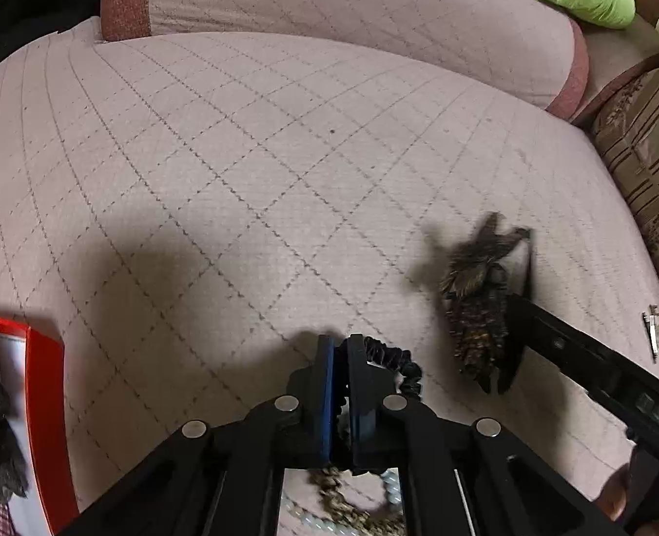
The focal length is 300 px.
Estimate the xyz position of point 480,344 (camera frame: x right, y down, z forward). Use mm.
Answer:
(71, 36, 126)

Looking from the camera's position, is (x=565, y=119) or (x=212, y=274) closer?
(x=212, y=274)

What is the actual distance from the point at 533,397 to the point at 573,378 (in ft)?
0.20

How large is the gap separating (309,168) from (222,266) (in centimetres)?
7.7

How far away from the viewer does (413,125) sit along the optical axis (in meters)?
0.21

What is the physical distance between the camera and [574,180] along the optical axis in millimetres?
269

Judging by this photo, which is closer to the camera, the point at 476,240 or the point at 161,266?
the point at 161,266

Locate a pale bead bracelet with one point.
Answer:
(314, 521)

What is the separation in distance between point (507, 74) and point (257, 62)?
0.36 m

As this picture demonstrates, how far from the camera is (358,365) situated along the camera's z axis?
9.6cm

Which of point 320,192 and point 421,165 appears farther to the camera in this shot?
point 421,165

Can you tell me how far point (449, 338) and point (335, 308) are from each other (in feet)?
0.21

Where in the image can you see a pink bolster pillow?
[343,4]

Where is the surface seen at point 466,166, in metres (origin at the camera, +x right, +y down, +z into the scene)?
(0.107, -0.079, 0.208)

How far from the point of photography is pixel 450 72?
29.6cm

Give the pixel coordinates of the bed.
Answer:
(245, 159)

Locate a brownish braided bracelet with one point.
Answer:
(343,505)

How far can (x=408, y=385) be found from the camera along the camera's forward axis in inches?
4.84

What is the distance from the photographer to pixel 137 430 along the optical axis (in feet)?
0.31

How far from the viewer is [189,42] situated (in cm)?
21.0

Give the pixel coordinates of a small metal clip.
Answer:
(653,329)

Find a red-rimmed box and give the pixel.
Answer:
(44, 408)

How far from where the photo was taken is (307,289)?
0.455ft
